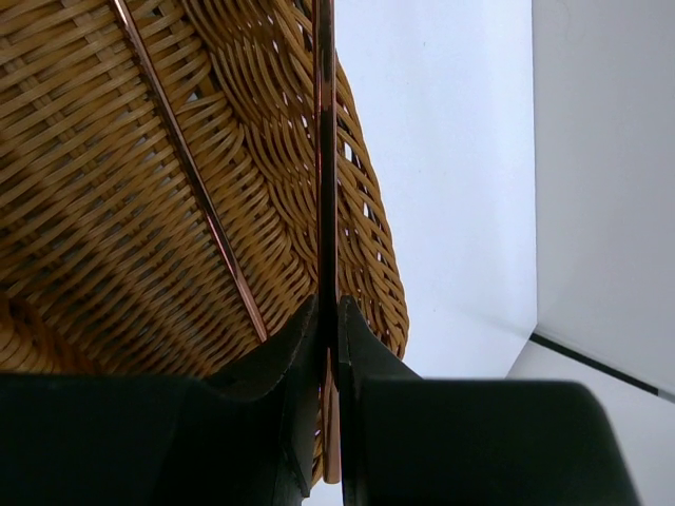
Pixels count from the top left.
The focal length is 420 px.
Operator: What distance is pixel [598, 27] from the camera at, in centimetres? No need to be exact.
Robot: 34
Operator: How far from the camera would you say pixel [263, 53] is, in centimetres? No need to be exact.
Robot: 15
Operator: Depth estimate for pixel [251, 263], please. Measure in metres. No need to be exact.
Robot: 0.21
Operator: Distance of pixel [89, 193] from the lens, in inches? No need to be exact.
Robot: 6
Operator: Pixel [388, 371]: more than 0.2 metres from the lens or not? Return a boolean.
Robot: False
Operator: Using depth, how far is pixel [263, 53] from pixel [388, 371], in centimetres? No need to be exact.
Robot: 12
